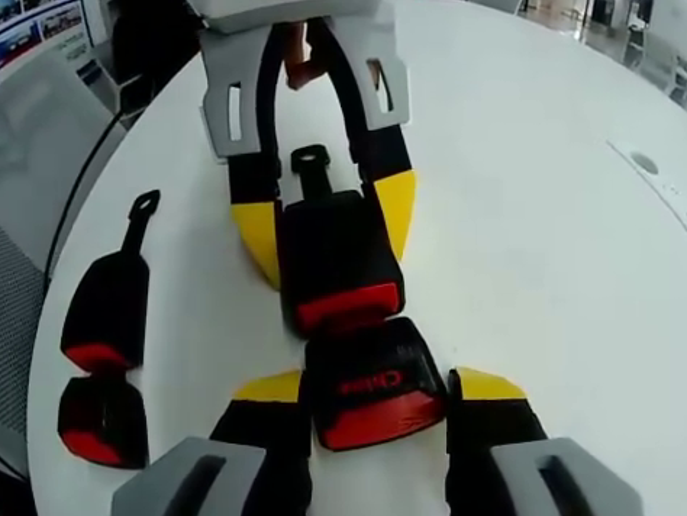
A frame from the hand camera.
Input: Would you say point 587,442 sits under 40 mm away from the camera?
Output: No.
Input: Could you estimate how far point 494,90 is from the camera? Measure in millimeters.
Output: About 312 mm.
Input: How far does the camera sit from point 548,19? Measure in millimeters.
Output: About 3231 mm.
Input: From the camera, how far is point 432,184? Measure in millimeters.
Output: About 207 mm.
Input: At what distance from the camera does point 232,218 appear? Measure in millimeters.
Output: About 204 mm.
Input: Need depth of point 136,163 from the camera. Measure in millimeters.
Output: About 283 mm.
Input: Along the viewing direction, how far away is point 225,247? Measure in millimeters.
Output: About 188 mm.
